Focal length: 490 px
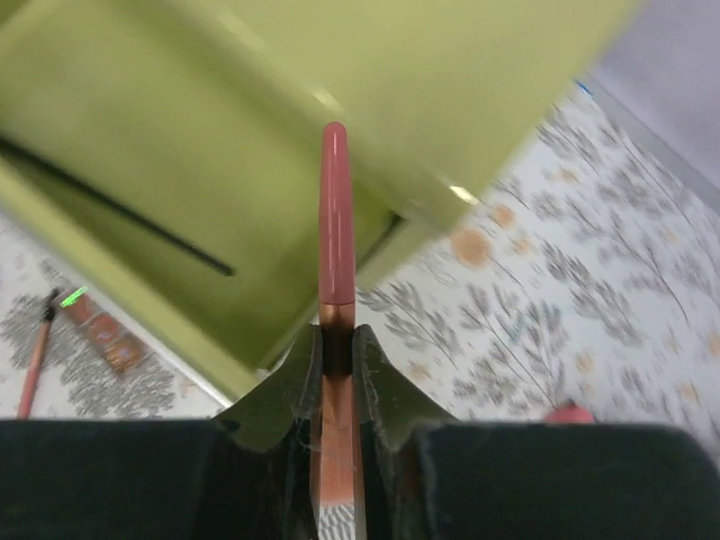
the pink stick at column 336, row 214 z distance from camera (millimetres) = 140
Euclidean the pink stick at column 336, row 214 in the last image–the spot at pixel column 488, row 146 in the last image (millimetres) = 70
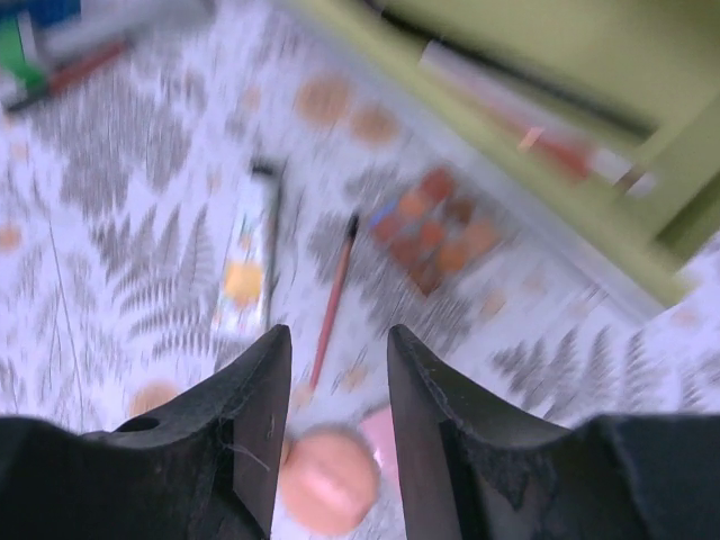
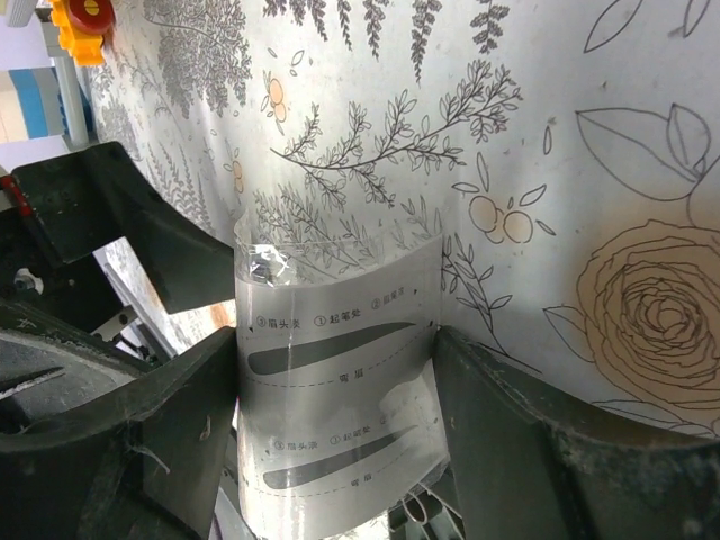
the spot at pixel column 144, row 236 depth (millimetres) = 253
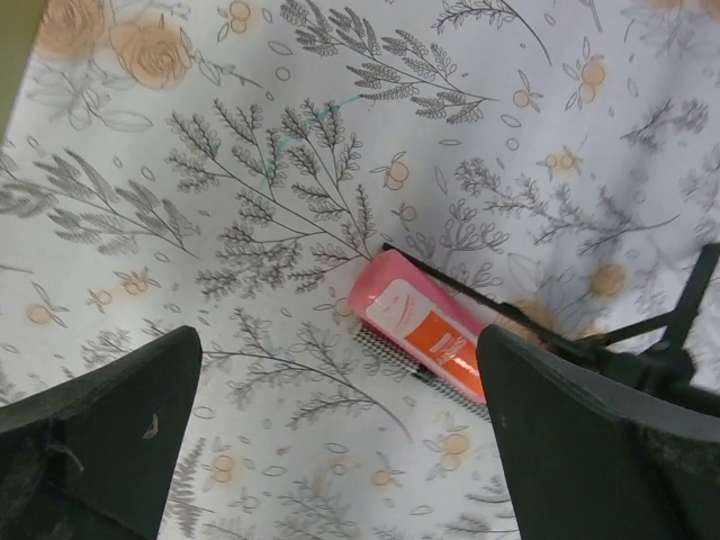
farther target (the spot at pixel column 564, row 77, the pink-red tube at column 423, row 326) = spot at pixel column 564, row 77
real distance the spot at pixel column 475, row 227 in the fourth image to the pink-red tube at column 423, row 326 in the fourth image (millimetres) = 65
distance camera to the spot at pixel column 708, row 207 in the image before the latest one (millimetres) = 86
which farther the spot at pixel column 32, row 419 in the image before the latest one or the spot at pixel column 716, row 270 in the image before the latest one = spot at pixel column 32, row 419 in the image before the latest one
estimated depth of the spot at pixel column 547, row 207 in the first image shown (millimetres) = 390
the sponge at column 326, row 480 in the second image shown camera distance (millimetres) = 280
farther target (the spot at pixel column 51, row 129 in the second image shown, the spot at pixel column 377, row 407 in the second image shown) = spot at pixel column 51, row 129 in the second image shown
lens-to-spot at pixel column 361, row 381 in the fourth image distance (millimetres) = 238
